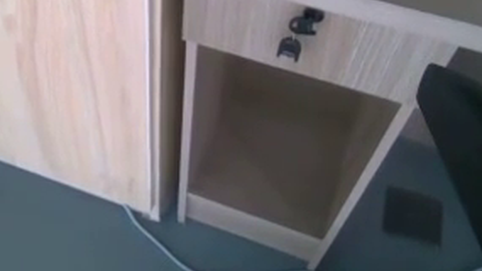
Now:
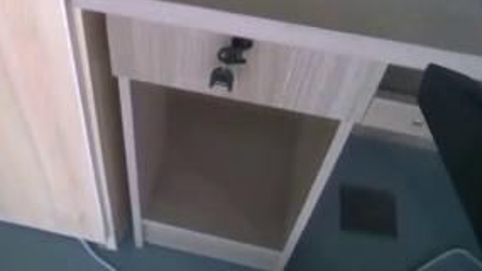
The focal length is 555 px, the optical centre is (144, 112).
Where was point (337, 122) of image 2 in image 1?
[397, 106]
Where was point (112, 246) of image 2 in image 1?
[155, 217]
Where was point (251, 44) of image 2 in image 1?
[322, 17]
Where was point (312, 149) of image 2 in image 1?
[365, 137]
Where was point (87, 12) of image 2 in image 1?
out of view
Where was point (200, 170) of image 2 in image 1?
[249, 153]
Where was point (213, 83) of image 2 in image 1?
[280, 53]
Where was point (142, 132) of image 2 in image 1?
[201, 104]
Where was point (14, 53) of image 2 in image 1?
[93, 8]
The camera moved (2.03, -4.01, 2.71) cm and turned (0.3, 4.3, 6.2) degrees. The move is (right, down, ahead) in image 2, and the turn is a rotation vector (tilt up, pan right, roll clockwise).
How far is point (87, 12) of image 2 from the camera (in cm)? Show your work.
Same point in image 1: out of view, so can't triangulate
Estimated depth ~ 51.6 cm
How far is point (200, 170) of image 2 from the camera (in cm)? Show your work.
Same point in image 1: (249, 153)
Lens distortion: small
Without the rotation = (249, 153) rotated by (-0.3, -4.3, -6.2) degrees = (210, 146)
Disparity in y = 146 - 170 = -24 px
Pixels from centre = 146 - 112 = 34 px
Depth = (focal length * move down - pixels from centre * move ahead) / disparity = (555 * (-4.01) - 34 * 2.71) / (-24) = (-2225.55 - 92.14) / (-24) = -2317.69 / (-24) = 96.6 cm
